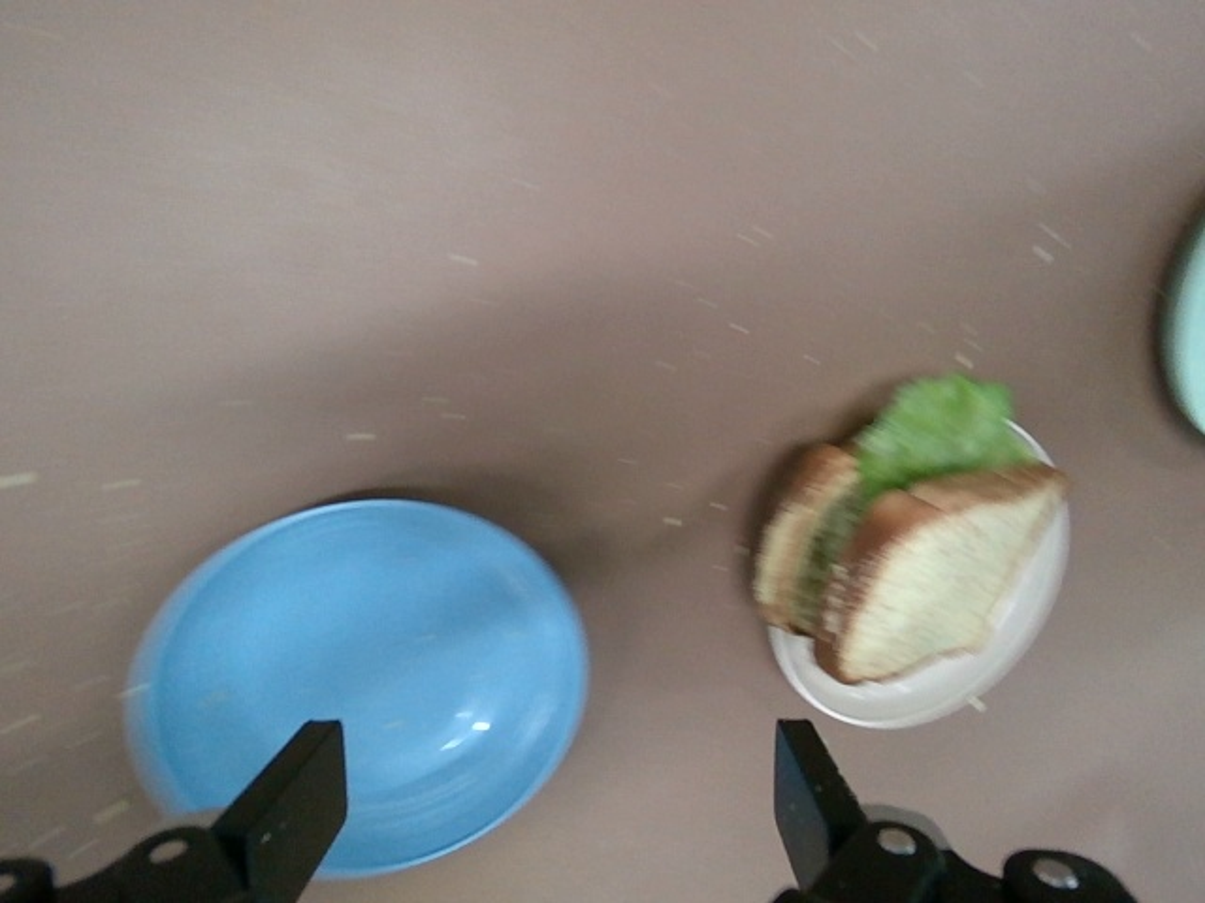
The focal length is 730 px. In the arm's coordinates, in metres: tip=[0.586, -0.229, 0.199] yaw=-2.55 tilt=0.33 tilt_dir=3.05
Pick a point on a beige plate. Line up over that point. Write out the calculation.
Beige plate: at (942, 693)
Where the gripper would land: (474, 469)
Error right in the image ≈ 0.280 m
Error up in the image ≈ -0.175 m
Image right, in the arm's axes = (cos(yaw), sin(yaw)) = (cos(-2.55), sin(-2.55)) = (-0.830, -0.558)
Image up, in the arm's axes = (-sin(yaw), cos(yaw)) = (0.558, -0.830)
Move = error right × image right + error up × image up = 0.280 × (-0.830, -0.558) + (-0.175) × (0.558, -0.830) = (-0.330, -0.011) m
Goal = tip + move = (0.586, -0.229) + (-0.330, -0.011) = (0.256, -0.240) m
Length of the move = √((-0.330)² + (-0.011)²) = 0.330 m
Lined up already (within 0.02 m)? 0.330 ≥ 0.02, so no
